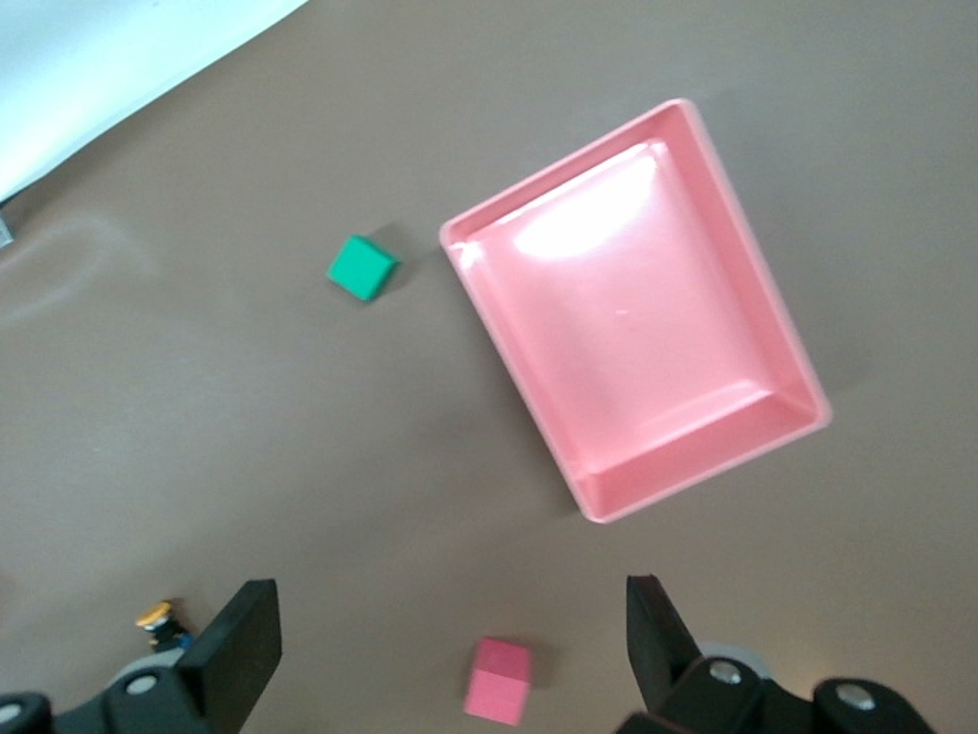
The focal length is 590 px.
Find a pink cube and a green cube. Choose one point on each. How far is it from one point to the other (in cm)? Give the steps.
Pink cube: pixel (500, 672), depth ≈ 66.2 cm
Green cube: pixel (361, 268), depth ≈ 59.7 cm
Offset across the image ≈ 46.4 cm
Depth offset = 66.2 - 59.7 = 6.5 cm
Total distance = √(offset across the image² + depth offset²) = √(46.4² + 6.5²) = 46.9 cm
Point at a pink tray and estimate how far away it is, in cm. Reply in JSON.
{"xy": [613, 271], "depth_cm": 62.0}
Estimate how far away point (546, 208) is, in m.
0.61
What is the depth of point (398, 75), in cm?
60.3
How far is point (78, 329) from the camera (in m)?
0.69
